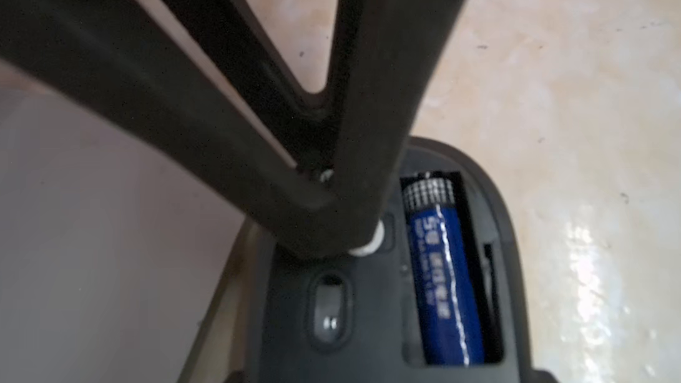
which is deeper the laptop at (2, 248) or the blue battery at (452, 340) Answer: the laptop
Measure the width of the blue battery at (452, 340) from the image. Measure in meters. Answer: Close to 0.011 meters.
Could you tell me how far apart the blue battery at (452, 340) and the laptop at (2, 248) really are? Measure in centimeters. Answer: It comes to 12.6 centimeters.
